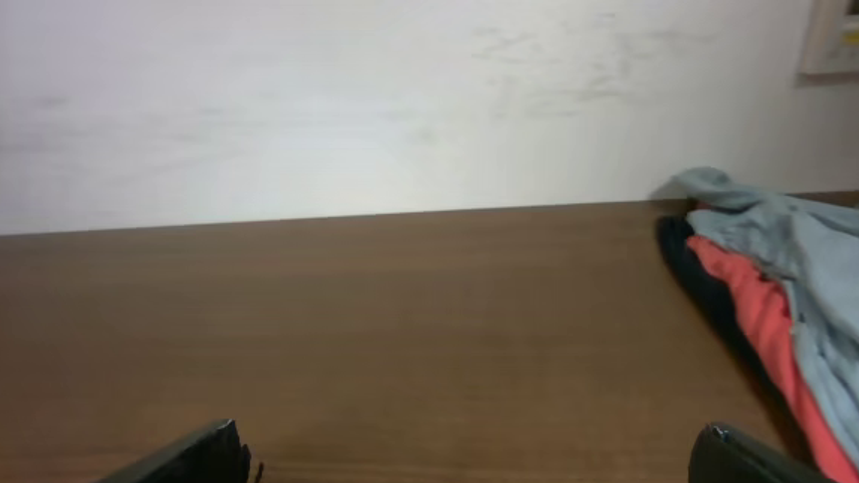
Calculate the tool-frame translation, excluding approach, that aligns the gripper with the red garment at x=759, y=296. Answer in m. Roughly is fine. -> Right: 0.21 meters, then down: 0.10 meters.
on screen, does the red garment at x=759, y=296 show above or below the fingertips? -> Above.
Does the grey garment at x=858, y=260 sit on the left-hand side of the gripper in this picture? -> No.
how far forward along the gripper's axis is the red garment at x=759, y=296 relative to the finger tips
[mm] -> 243 millimeters.
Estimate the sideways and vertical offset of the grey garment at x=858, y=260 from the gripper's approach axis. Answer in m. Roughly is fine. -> Right: 0.28 meters, then down: 0.07 meters.
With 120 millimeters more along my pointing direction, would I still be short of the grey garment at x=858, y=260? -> Yes.
